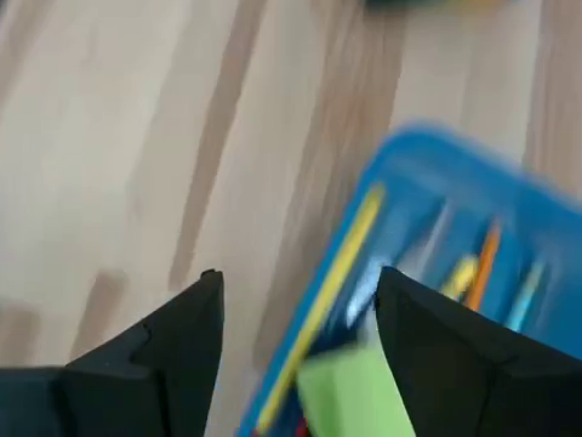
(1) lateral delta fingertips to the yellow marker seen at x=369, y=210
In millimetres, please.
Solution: Maybe 44 mm to the right.
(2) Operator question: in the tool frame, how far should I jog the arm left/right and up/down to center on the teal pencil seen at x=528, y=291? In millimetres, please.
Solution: Move 136 mm to the right and 58 mm down.
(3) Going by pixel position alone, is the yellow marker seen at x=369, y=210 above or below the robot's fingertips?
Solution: The yellow marker seen at x=369, y=210 appears above the robot's fingertips in the photo.
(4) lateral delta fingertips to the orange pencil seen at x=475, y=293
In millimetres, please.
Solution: Maybe 104 mm to the right.
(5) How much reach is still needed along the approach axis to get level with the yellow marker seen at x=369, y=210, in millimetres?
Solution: Approximately 97 mm.
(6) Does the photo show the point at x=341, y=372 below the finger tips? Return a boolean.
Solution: True.
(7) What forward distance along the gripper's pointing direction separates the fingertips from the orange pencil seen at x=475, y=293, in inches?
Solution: Looks like 3.5 in.
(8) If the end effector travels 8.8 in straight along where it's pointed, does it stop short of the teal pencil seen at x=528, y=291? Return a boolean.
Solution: false
